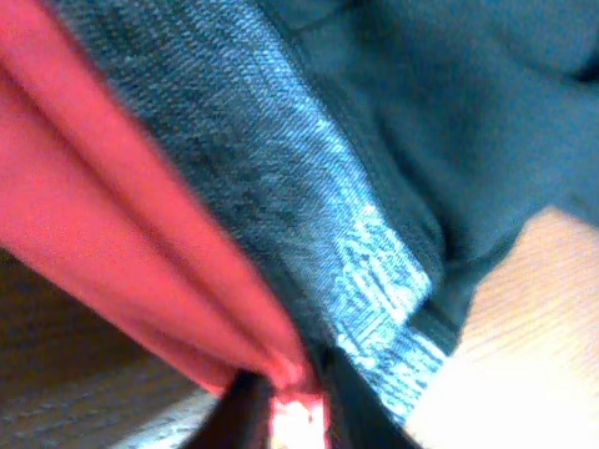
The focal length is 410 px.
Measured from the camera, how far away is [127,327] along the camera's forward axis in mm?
82

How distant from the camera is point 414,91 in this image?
0.422 feet

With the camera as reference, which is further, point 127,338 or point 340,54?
point 340,54

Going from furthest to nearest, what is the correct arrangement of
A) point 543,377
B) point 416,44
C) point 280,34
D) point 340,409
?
1. point 543,377
2. point 416,44
3. point 280,34
4. point 340,409

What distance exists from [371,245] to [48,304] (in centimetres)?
8.1

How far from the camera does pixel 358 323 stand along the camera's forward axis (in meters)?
0.116

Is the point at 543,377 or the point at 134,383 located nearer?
the point at 134,383

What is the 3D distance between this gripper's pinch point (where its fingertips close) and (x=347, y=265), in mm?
33

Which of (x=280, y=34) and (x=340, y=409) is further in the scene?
(x=280, y=34)

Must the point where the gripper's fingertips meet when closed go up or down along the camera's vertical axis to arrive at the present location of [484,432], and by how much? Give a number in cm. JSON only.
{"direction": "down", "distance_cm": 6.2}

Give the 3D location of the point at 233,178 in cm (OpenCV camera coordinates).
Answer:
(-1.5, -1.0, 9.1)

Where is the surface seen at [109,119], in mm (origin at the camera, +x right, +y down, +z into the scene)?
(-36, -20, 75)

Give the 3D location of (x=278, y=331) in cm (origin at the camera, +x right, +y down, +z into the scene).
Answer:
(-0.5, 2.4, 9.2)

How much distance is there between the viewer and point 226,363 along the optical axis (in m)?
0.087

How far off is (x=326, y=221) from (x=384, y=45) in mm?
56

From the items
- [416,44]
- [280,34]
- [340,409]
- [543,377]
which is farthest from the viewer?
[543,377]

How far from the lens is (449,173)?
0.464 feet

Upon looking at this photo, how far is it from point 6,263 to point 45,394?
2.7 cm

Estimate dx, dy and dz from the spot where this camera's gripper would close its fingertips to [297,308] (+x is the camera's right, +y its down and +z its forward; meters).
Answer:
(0.003, -0.013, 0.005)

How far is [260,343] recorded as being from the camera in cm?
8.8

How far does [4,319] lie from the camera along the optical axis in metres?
0.071

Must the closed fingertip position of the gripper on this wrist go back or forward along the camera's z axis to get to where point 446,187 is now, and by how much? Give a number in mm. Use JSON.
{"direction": "forward", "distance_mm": 46}

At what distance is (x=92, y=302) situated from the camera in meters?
0.078

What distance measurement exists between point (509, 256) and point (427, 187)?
2.94 inches

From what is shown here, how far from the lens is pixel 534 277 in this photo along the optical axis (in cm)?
20.6

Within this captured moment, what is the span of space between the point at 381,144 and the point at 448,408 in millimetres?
114
